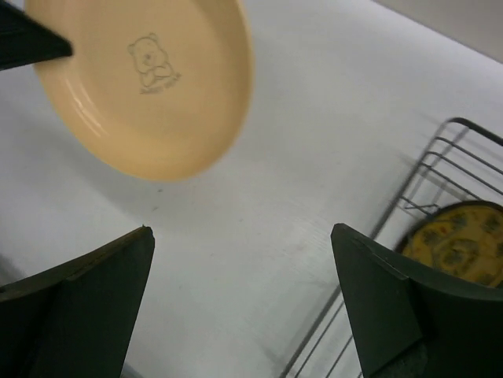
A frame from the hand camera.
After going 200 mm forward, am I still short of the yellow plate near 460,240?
No
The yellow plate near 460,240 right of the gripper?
Yes
